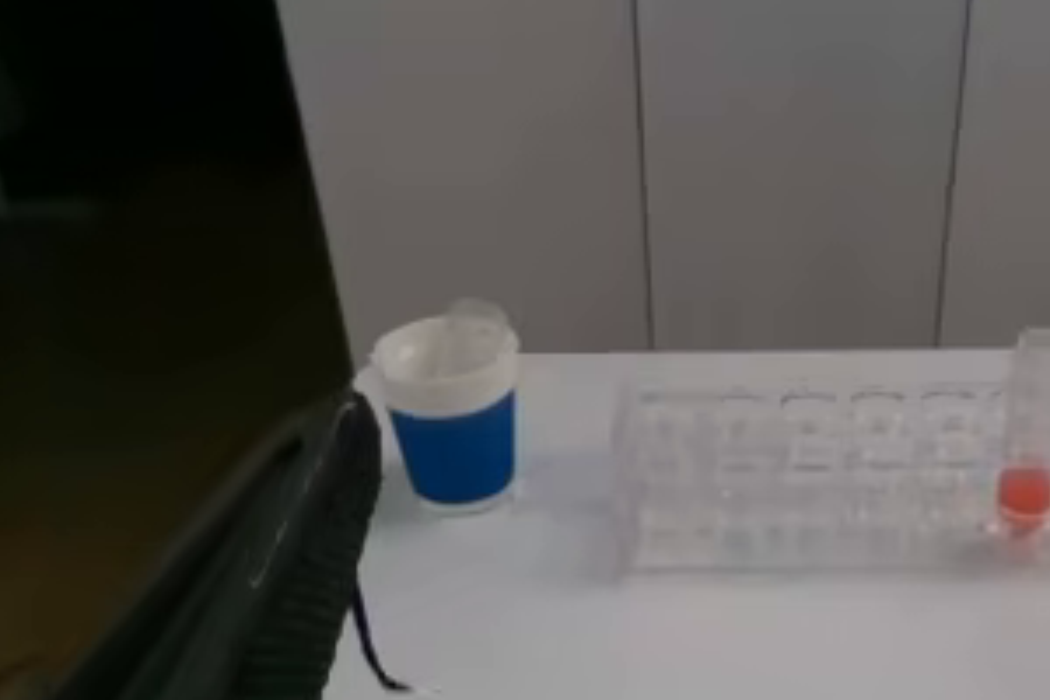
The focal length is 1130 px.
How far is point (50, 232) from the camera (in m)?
3.14
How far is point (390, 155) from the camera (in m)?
1.34
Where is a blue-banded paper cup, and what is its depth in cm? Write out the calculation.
Location: (446, 358)
Opposite edges: (433, 319), (493, 501)
Span in the image = sqrt((493 - 433)^2 + (501 - 319)^2) = 192 px
Physical span ≈ 10.7 cm
Depth = focal length * physical span / span in the image = 1130 * 10.7 / 192 = 63.0 cm
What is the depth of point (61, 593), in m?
1.85
